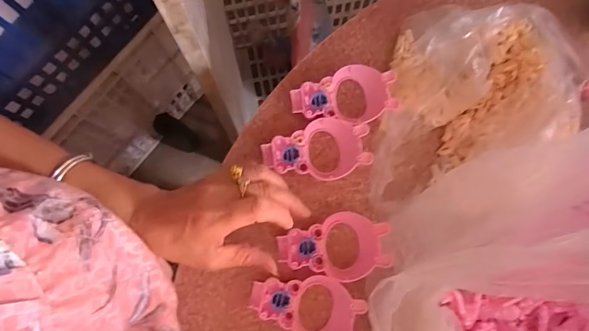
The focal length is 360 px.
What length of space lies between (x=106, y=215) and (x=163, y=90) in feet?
2.58

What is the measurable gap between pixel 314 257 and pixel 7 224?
23.4 centimetres

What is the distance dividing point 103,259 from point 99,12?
23.05 inches

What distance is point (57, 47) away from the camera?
62.0 cm

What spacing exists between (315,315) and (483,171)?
0.20m

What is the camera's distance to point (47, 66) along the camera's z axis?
0.64m

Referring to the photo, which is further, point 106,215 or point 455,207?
point 455,207

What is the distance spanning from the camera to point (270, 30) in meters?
1.14

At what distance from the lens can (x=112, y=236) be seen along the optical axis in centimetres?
27.6

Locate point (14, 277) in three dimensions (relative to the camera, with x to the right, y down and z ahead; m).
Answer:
(-0.151, 0.060, 0.195)

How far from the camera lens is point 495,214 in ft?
0.98

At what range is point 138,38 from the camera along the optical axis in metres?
0.76

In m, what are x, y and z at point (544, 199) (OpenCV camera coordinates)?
(0.195, 0.027, 0.283)

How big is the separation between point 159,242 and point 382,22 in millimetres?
320

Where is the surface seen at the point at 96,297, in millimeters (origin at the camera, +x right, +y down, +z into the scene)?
(-130, 87, 239)

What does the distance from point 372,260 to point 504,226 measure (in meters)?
0.11

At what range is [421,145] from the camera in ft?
1.22

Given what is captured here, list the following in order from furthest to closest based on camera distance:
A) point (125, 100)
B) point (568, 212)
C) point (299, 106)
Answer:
point (125, 100) > point (299, 106) > point (568, 212)

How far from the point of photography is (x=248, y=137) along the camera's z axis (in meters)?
0.38

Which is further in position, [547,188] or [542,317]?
[542,317]

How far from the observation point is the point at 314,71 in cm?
38.8

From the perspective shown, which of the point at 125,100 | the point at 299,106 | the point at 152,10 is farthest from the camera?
the point at 125,100

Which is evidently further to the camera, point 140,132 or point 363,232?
point 140,132
